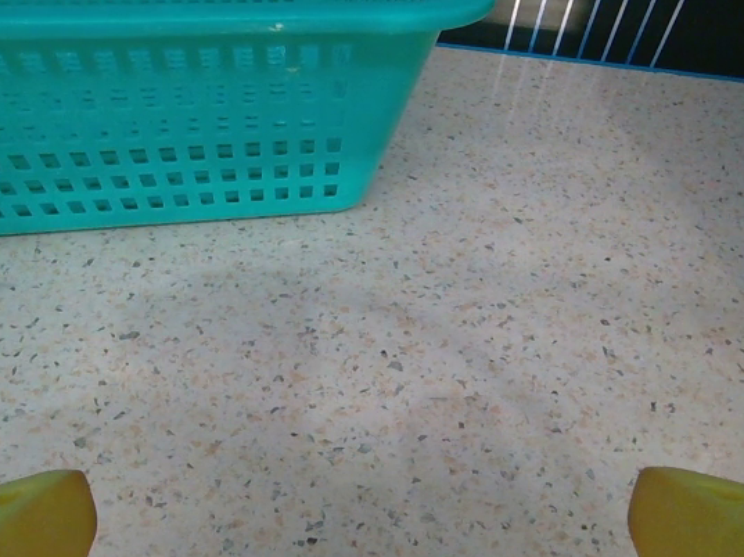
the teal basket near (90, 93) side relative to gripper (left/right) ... Left
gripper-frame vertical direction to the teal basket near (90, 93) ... Up
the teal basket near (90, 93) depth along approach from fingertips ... 0.12 m
